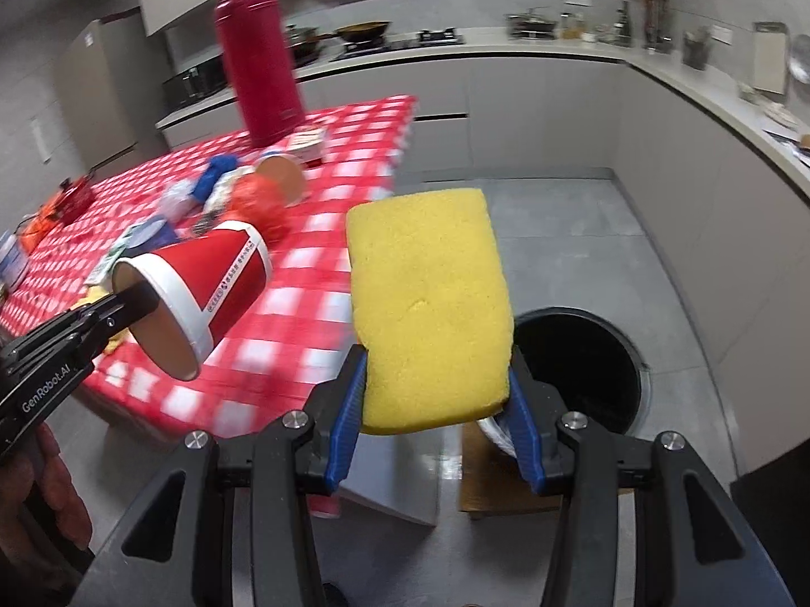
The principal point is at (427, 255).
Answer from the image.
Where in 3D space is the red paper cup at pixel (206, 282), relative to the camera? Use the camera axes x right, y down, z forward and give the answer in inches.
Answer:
(-4.2, 0.3, 5.4)
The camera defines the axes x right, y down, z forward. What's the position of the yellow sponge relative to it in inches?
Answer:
(0.0, 0.5, 4.7)
